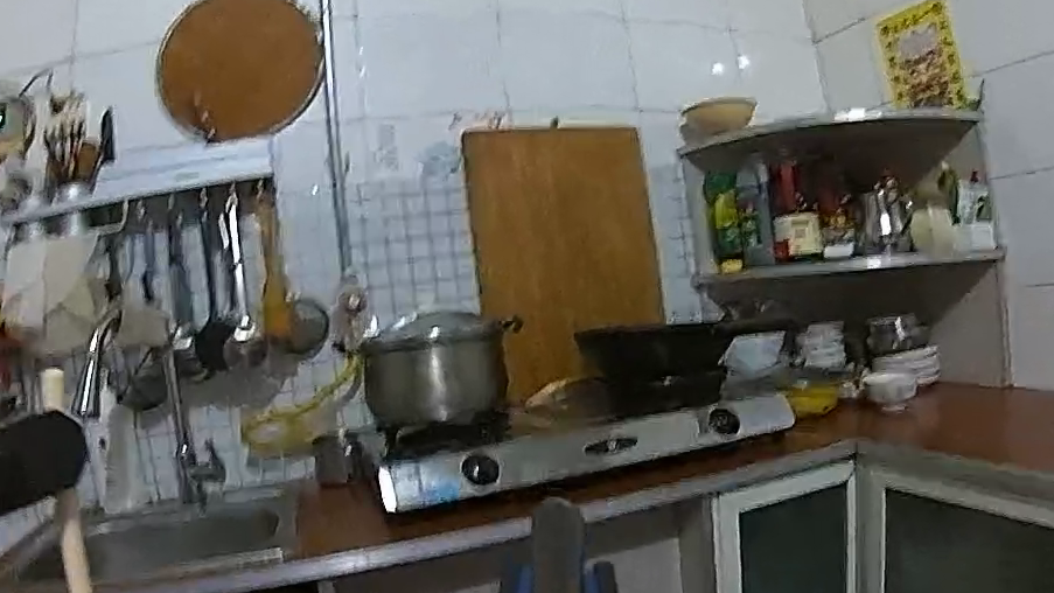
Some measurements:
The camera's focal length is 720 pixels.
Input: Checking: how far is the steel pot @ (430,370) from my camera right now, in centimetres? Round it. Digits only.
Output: 113
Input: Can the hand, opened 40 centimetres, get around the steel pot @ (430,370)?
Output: yes
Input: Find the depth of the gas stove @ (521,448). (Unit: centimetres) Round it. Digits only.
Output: 106
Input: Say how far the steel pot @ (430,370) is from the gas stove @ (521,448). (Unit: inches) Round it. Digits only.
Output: 8
